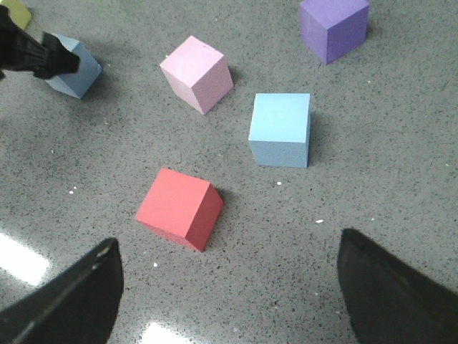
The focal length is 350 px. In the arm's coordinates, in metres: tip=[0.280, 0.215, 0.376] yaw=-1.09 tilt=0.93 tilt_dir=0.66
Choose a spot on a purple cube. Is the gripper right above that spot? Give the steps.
Purple cube: at (333, 24)
Where the gripper would land: (301, 337)
Gap right in the picture ≈ 0.081 m
Gap up in the picture ≈ 0.320 m
Picture right, in the arm's axes = (cos(yaw), sin(yaw)) = (cos(-1.09), sin(-1.09)) = (0.462, -0.887)
Picture up, in the arm's axes = (-sin(yaw), cos(yaw)) = (0.887, 0.462)
Move = gap right · picture right + gap up · picture up = 0.081 · (0.462, -0.887) + 0.320 · (0.887, 0.462) = (0.321, 0.076) m
Target = tip + move = (0.280, 0.215) + (0.321, 0.076) = (0.601, 0.291) m
Length of the move = √(0.321² + 0.076²) = 0.330 m
Lined up (within 0.02 m)? 0.330 ≥ 0.02, so no
